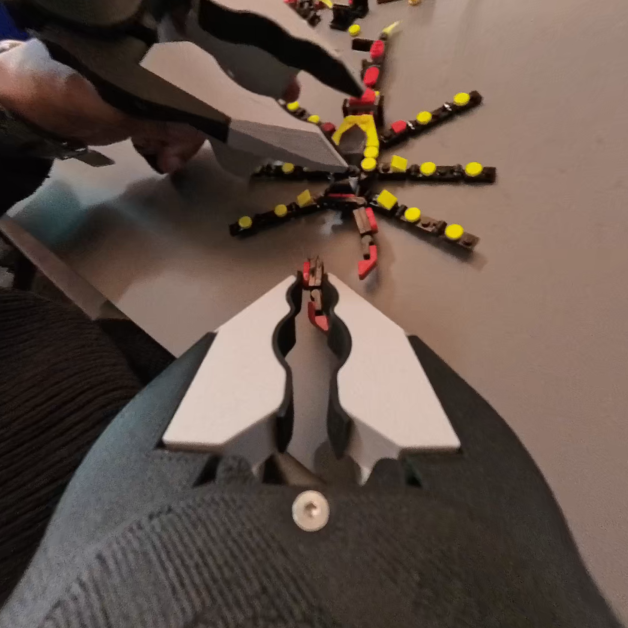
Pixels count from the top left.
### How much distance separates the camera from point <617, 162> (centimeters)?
15.4 cm

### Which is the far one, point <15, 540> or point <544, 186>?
point <544, 186>

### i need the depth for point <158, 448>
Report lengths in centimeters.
6.4 cm

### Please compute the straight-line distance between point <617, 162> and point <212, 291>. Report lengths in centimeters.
23.5 cm

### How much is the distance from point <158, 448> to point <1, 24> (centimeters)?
44.5 cm

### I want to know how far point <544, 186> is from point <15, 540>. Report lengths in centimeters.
28.6 cm

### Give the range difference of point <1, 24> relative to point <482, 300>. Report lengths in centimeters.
11.6 cm

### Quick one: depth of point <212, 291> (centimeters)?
19.6 cm

